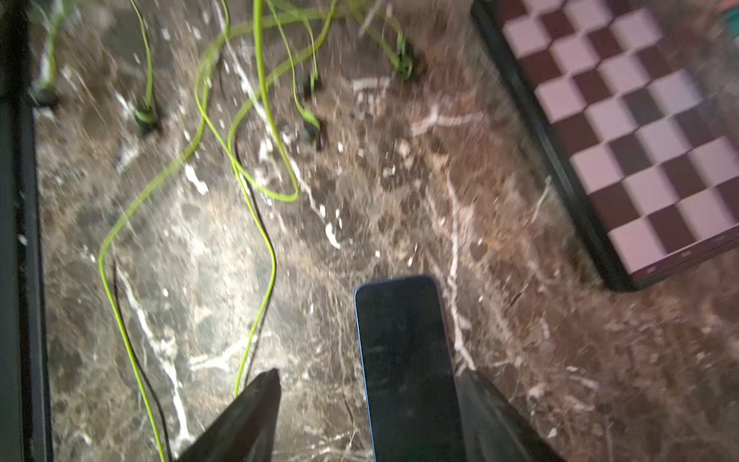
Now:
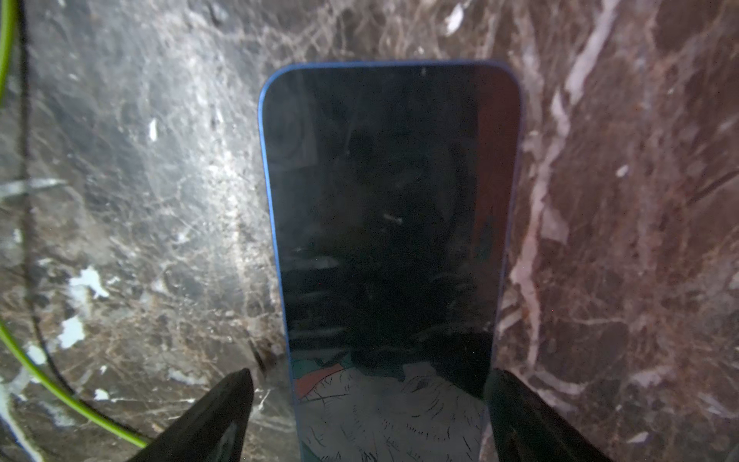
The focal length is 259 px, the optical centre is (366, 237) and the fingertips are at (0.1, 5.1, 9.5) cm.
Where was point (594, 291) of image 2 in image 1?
[491, 348]
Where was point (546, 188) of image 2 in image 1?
[456, 308]
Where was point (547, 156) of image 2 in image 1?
[452, 297]
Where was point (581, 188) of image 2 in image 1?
[469, 306]
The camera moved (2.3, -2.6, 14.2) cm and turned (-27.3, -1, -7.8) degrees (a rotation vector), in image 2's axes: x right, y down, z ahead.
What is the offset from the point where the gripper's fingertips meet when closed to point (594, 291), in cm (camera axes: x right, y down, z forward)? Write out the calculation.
Match in image 1: (491, 348)
Lens distortion: small
With the camera's turn undone = (491, 348) rotated by (27.3, 1, 7.8) degrees = (478, 234)
Parallax in x = 478 - 594 = -116 px
Pixels from centre = 478 - 366 = 112 px
Depth = (focal length × move right - pixels from centre × move ahead) / parallax = (259 × 2.3 - 112 × 14.2) / (-116) = (595.7 - 1590.4) / (-116) = -994.7 / (-116) = 8.6 cm
Right of the camera = (x - centre x) × depth / focal length = (594 - 366) × 8.6 / 259 = 7.6 cm
Down from the camera = (y - centre y) × depth / focal length = (291 - 237) × 8.6 / 259 = 1.8 cm
From the fingertips = (right, down, depth) - fingertips = (7.6, 1.8, 8.6) - (0.1, 5.1, 9.5) = (7.5, -3.3, -0.9) cm
Between the fingers? no
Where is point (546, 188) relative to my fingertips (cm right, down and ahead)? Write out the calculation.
Match in image 1: (456, 308)
Lens distortion: small
With the camera's turn undone = (456, 308) rotated by (27.3, 1, 7.8) degrees = (457, 194)
Parallax in x = 457 - 546 = -89 px
Pixels from centre = 457 - 366 = 91 px
Depth = (focal length × move right - pixels from centre × move ahead) / parallax = (259 × 2.3 - 91 × 14.2) / (-89) = (595.7 - 1292.2) / (-89) = -696.5 / (-89) = 7.8 cm
Right of the camera = (x - centre x) × depth / focal length = (546 - 366) × 7.8 / 259 = 5.4 cm
Down from the camera = (y - centre y) × depth / focal length = (188 - 237) × 7.8 / 259 = -1.5 cm
From the fingertips = (right, down, depth) - fingertips = (5.4, -1.5, 7.8) - (0.1, 5.1, 9.5) = (5.3, -6.6, -1.7) cm
Between the fingers? no
